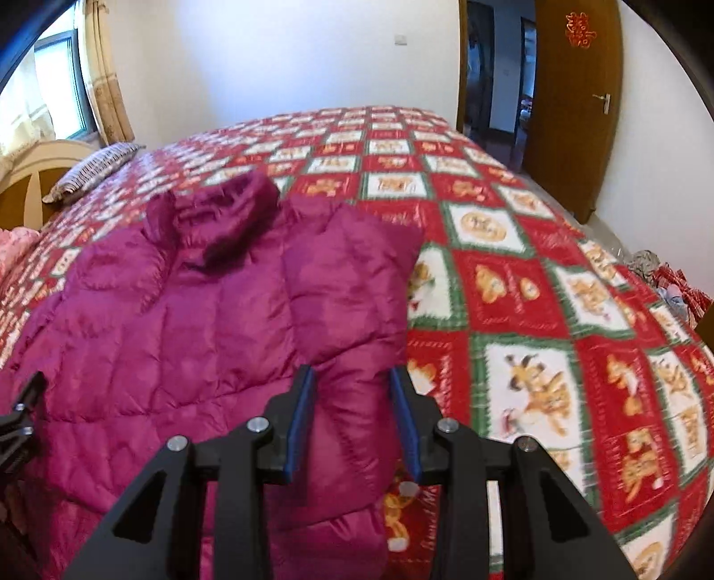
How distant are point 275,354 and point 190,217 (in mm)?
260

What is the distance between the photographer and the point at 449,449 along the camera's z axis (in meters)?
0.068

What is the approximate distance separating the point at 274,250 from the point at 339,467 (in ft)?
0.553

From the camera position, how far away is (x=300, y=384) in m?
0.101

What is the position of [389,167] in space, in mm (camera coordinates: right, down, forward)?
(63, -212, 383)

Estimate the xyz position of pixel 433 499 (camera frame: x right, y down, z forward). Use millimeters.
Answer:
(42, 97, 106)

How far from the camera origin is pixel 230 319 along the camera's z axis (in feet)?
0.533

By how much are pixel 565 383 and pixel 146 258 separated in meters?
0.393

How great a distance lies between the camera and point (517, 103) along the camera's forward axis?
98.94 inches

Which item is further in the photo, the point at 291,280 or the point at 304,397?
the point at 291,280

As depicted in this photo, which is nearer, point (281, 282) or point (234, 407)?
point (234, 407)

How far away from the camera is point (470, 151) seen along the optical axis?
44.9cm

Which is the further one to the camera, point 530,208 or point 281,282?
point 530,208

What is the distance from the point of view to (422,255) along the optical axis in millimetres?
230

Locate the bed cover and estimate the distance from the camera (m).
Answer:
(527, 286), 0.199 m

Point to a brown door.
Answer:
(576, 103)

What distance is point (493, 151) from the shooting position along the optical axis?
2592 millimetres

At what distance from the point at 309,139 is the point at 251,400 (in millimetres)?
611

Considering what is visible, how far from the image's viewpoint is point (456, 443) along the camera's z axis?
0.066m
